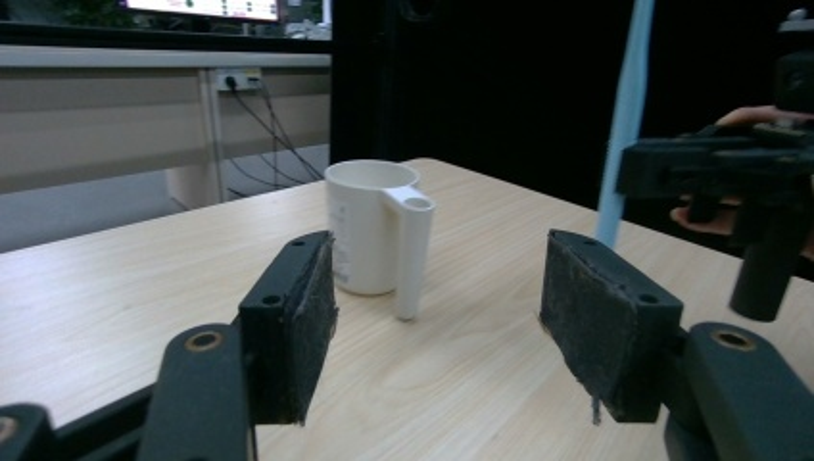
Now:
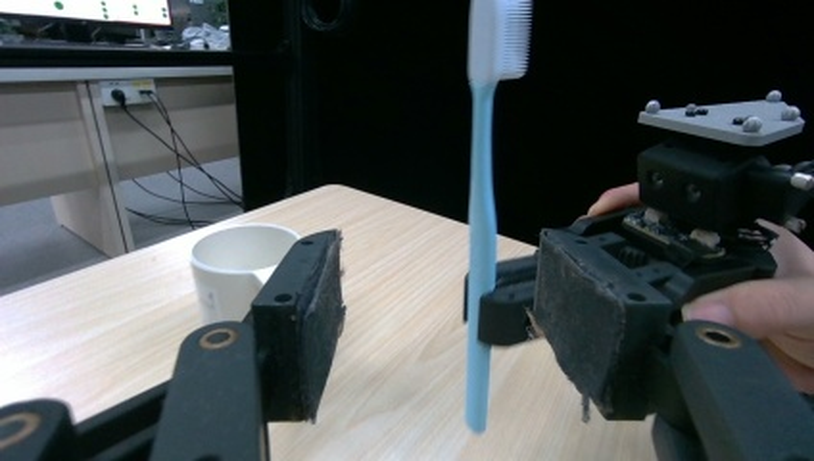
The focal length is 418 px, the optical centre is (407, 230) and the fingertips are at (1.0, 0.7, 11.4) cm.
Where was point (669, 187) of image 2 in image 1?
[807, 85]
